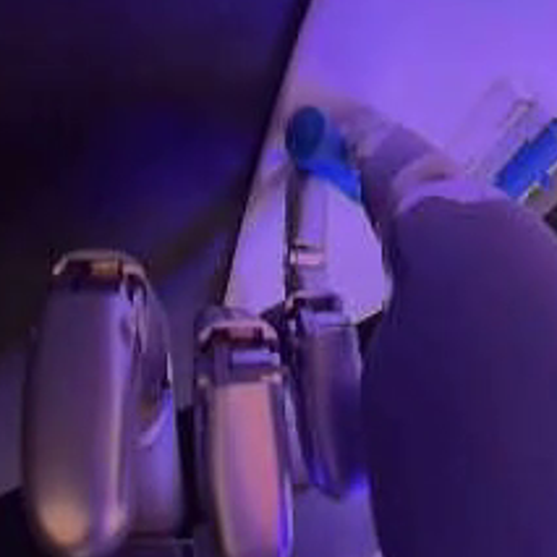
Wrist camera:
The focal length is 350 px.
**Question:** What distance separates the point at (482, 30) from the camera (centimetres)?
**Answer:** 10.2 cm

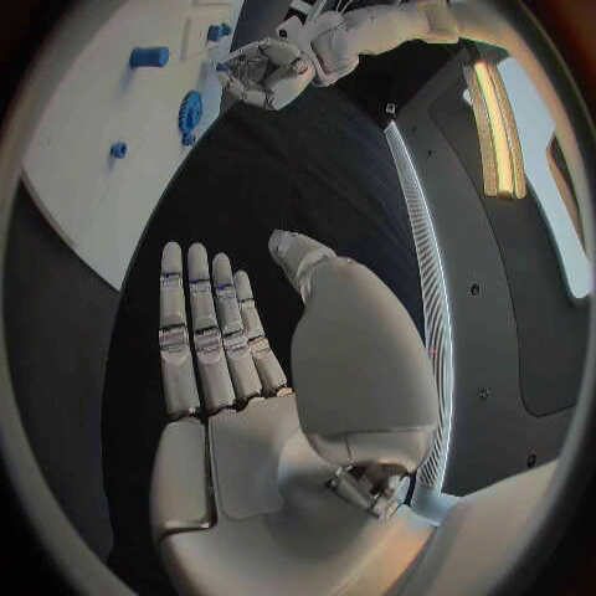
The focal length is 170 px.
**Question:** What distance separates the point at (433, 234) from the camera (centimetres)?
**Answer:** 136.4 cm

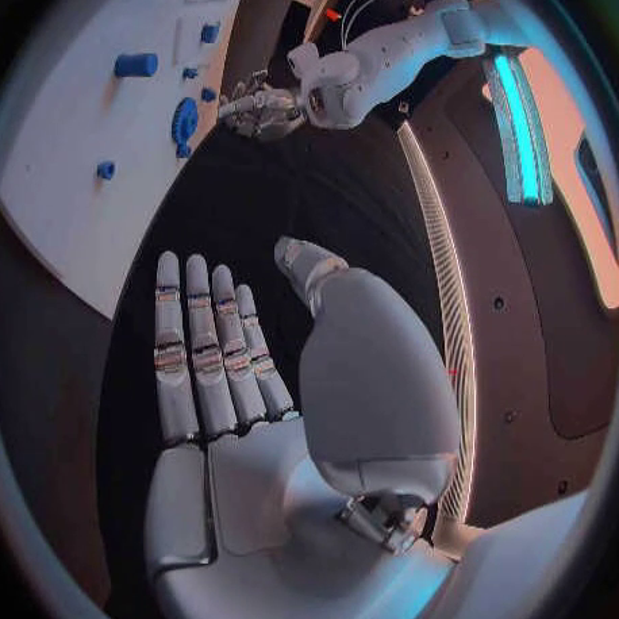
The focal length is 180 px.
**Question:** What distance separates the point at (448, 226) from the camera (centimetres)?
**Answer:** 148.7 cm

